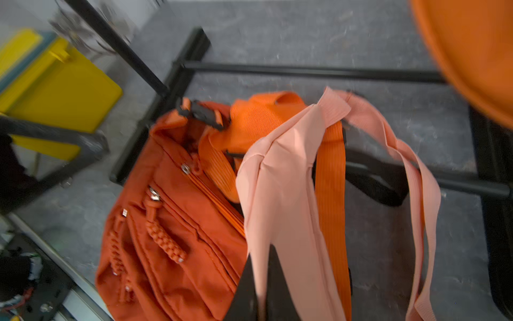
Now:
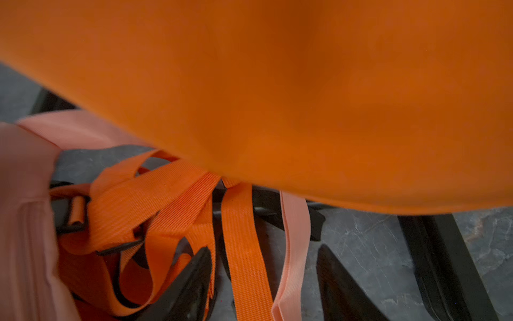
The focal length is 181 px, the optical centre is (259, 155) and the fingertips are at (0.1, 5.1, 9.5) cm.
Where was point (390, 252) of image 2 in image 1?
[466, 242]
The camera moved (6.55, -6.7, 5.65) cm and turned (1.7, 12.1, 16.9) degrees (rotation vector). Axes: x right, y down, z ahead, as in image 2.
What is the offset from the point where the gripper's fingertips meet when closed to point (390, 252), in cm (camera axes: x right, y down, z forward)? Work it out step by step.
Same point in image 1: (466, 242)
Lens distortion: small
Without the rotation = (466, 242) rotated by (-1.7, -12.1, -16.9) degrees = (408, 184)
Shift in y = 184 − 252 = -68 px
Pixels from centre = 184 − 155 = 29 px
Depth = (focal length × move down − pixels from centre × move ahead) / shift = (181 × (-6.7) − 29 × 5.65) / (-68) = (-1212.7 − 163.85) / (-68) = -1376.55 / (-68) = 20.2 cm
Right of the camera ≈ 14.6 cm
Down from the camera ≈ 10.2 cm
From the fingertips = (right, down, depth) − fingertips = (14.6, 10.2, 20.2) − (0.1, 5.1, 9.5) = (14.5, 5.1, 10.7) cm
Would the fingertips close on that exact spot? no
